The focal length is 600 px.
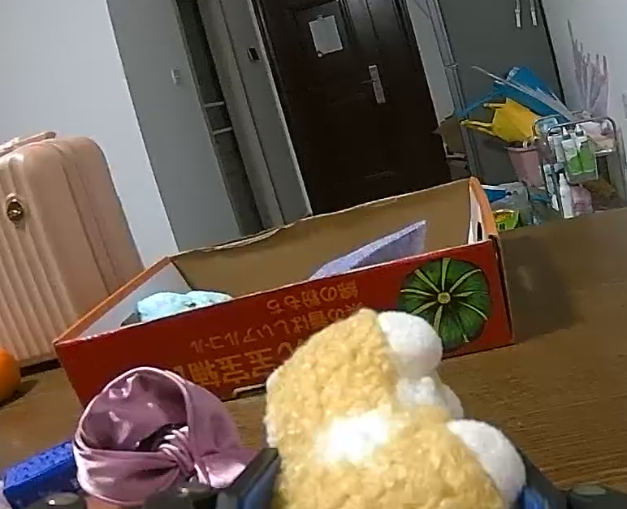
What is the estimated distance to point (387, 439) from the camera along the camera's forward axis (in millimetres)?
110

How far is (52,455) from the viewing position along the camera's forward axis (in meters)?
0.284

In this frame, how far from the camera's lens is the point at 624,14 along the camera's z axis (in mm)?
1443

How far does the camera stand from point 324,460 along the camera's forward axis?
0.112 m

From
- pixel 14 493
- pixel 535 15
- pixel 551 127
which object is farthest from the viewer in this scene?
pixel 535 15

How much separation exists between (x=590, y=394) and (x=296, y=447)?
22.6 centimetres

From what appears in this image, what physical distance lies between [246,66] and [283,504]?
15.577 ft

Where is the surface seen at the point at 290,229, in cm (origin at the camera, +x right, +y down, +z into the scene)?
(-2.4, -2.5, 61.3)

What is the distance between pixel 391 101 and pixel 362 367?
16.126 feet

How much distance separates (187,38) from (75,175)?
3.469m

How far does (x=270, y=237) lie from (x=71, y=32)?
2752 mm

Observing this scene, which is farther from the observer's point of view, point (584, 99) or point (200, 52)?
point (200, 52)

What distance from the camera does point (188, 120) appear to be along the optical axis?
3.429 meters

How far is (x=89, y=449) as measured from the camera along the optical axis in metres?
0.236

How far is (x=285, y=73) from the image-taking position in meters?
4.949

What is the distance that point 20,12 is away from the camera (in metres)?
2.829

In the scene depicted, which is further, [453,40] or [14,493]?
[453,40]

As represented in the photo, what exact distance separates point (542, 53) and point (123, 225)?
2.692 meters

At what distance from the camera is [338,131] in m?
4.987

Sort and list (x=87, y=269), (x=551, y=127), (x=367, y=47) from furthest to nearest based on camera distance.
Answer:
(x=367, y=47)
(x=551, y=127)
(x=87, y=269)

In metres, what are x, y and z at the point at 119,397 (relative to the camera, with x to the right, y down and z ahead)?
(-0.084, 0.059, 0.246)

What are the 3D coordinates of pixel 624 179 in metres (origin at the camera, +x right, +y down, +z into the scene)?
(1.048, -0.278, 1.866)
